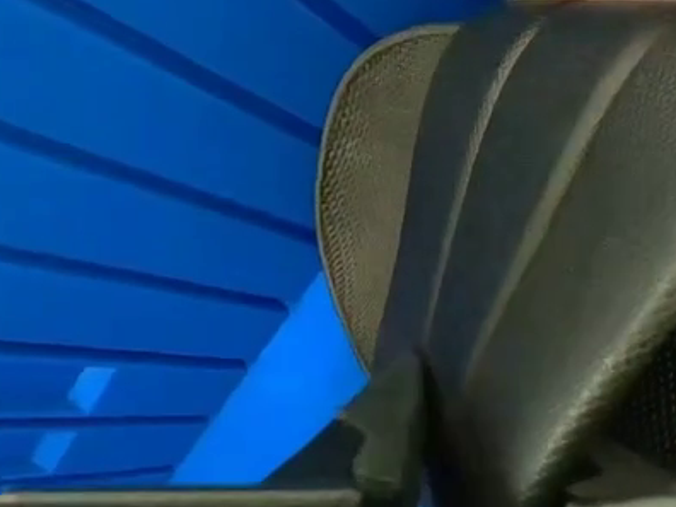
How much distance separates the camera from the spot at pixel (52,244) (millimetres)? 128
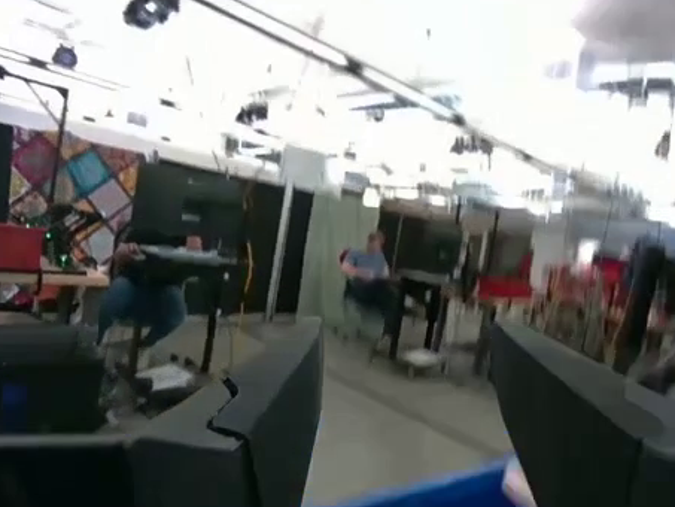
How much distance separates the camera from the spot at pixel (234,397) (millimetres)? 69
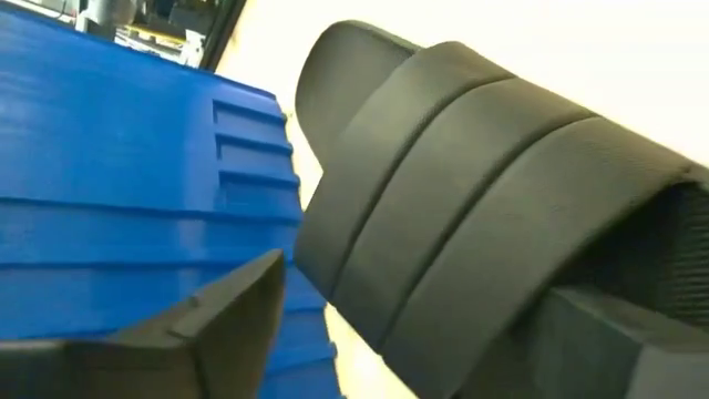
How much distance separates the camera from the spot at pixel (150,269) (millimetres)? 173
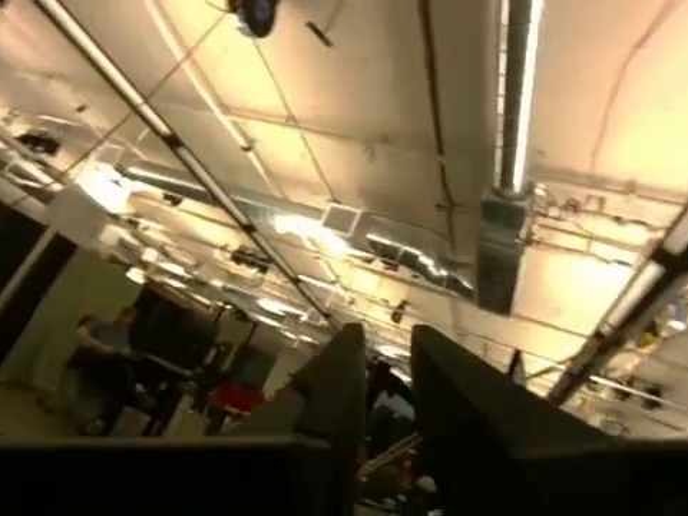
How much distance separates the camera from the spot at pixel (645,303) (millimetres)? 2390
